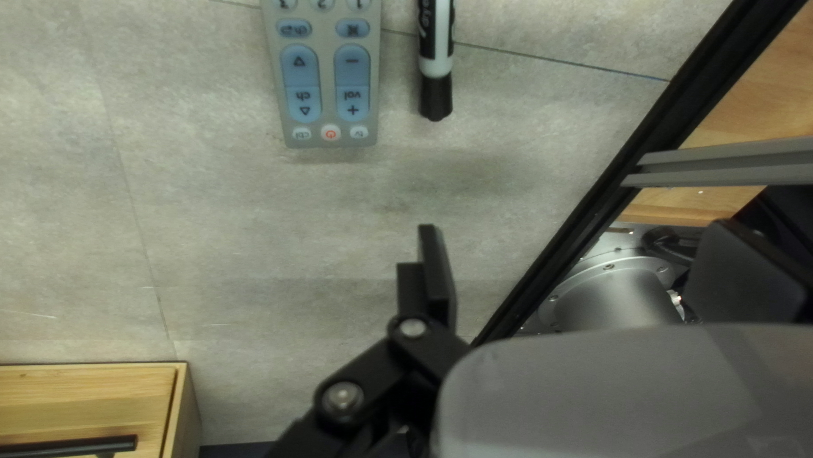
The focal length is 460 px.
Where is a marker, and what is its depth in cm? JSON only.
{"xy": [436, 56], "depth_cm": 20.7}
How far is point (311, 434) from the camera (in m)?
0.090
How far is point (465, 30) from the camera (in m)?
0.216
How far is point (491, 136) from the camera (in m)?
0.270
